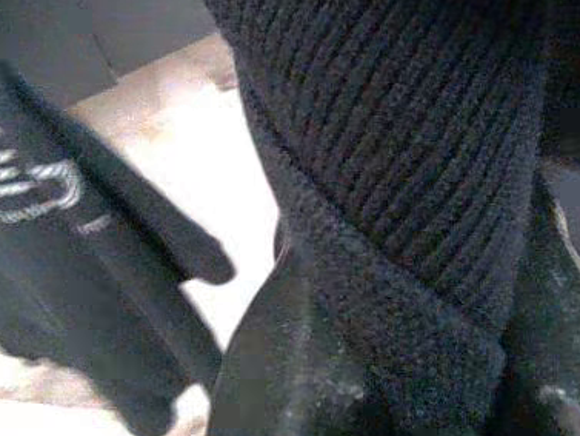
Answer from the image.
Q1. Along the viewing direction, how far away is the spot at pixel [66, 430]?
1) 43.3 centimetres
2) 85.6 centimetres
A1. 2

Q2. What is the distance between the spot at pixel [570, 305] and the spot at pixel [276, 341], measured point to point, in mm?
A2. 29 millimetres

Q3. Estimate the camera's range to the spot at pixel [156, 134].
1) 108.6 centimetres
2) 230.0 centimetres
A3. 1

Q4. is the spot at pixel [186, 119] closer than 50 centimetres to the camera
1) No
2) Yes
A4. 1

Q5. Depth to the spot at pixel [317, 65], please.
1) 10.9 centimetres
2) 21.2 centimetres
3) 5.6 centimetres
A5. 3

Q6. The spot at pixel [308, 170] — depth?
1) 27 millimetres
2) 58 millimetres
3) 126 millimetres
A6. 2

